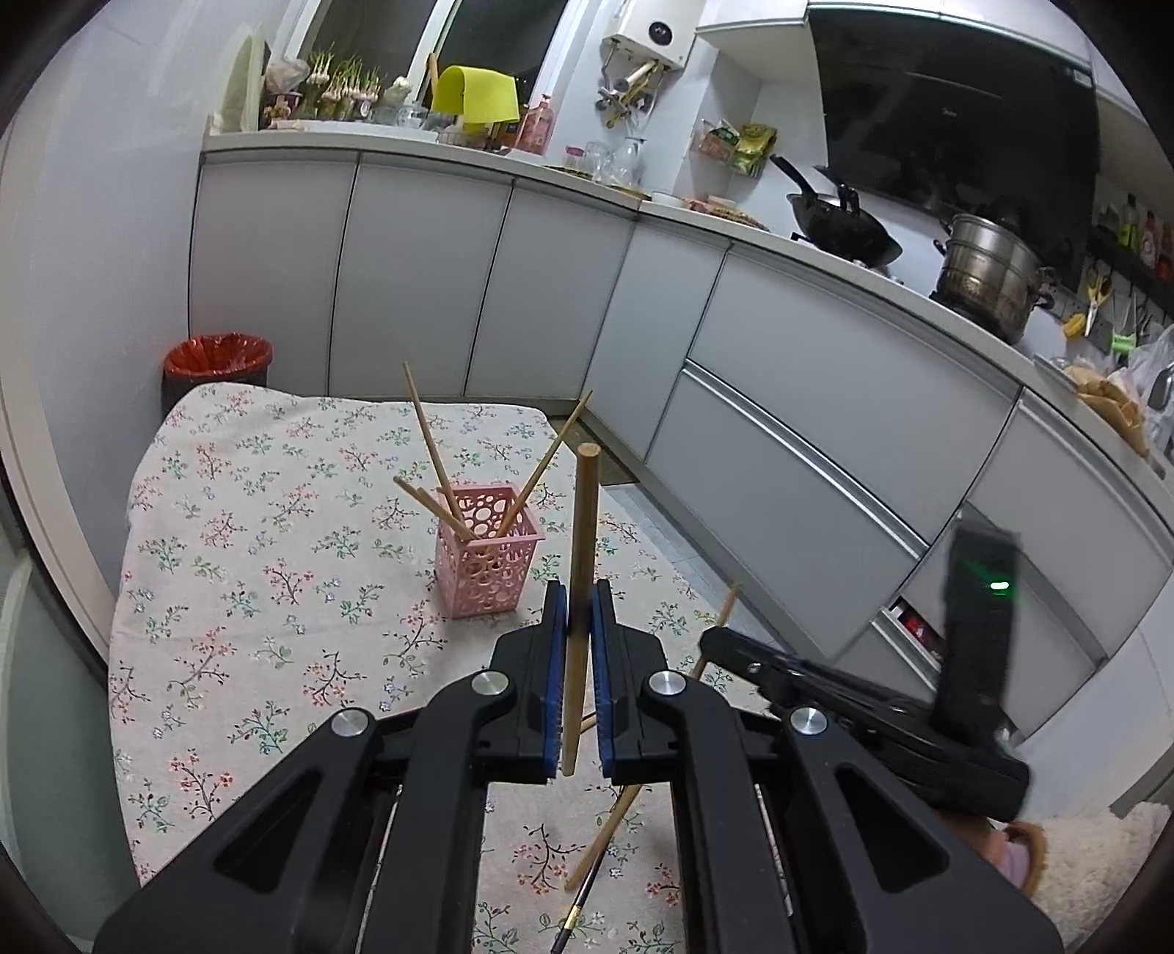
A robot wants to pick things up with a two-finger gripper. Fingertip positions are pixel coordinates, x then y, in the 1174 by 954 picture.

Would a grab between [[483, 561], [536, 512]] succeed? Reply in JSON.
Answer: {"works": false, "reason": "finger_hits_object"}

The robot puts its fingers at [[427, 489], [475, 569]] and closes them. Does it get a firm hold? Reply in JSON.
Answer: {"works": false, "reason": "off_balance"}

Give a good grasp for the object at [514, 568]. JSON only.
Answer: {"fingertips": [[487, 503], [539, 569]]}

